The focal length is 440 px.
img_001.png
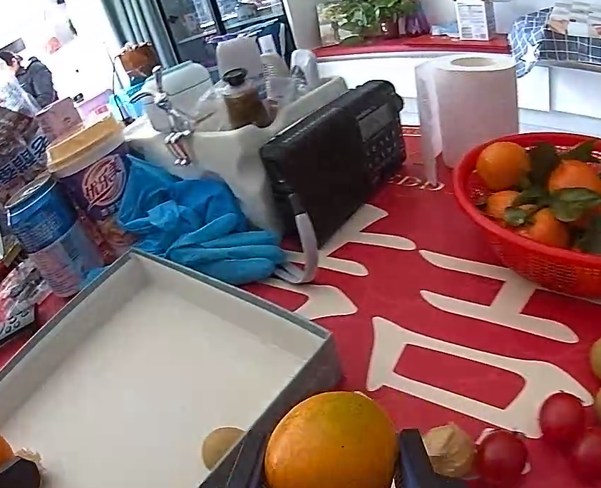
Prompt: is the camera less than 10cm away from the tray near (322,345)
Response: Nope.

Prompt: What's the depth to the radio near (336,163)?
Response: 32.1cm.

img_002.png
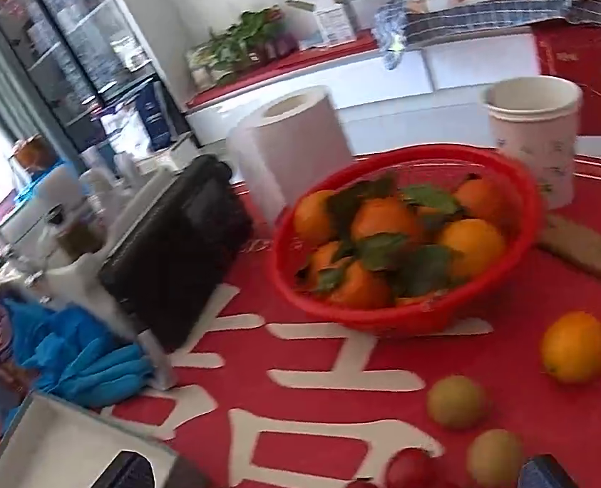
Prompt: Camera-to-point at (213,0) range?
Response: 175.6cm.

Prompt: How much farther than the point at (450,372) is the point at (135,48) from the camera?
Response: 159.4cm.

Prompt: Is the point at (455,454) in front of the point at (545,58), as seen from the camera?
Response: Yep.

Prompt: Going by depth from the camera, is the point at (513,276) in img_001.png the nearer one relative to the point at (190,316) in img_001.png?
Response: Yep.

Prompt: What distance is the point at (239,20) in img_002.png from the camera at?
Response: 178.2cm.

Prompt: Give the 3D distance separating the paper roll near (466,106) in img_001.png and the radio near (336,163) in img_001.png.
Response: 12.0cm.

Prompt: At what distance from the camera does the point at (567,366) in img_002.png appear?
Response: 16.6cm.

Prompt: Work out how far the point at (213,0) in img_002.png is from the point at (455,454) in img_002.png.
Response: 204.9cm.

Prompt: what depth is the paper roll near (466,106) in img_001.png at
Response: 32.9cm.

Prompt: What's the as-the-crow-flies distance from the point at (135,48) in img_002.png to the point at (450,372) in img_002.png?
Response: 206.2cm.

